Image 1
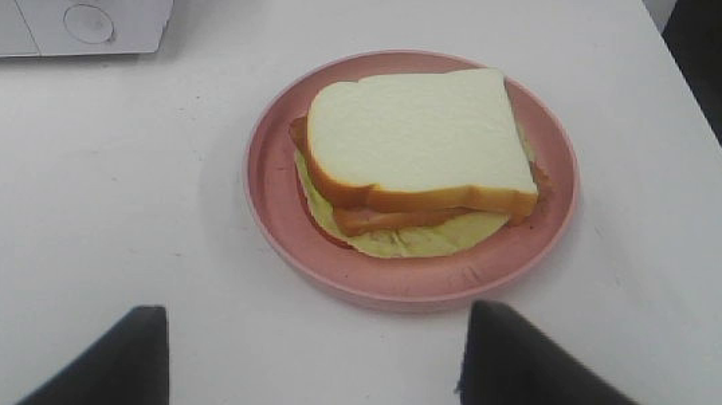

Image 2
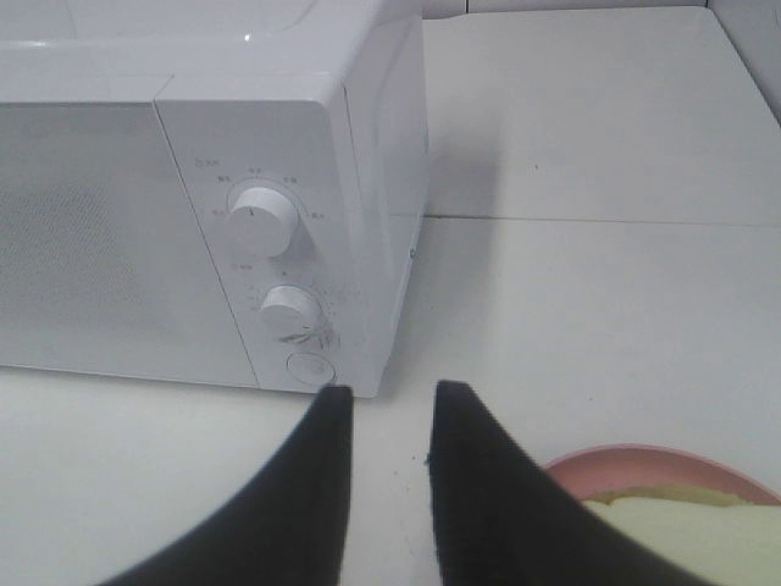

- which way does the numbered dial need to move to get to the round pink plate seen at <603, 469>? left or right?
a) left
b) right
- b
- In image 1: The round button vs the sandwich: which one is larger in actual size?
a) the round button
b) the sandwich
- b
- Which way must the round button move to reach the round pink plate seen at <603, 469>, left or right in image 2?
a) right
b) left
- a
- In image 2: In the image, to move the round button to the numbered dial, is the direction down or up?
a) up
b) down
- b
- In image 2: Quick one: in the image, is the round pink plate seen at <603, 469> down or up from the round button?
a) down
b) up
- a
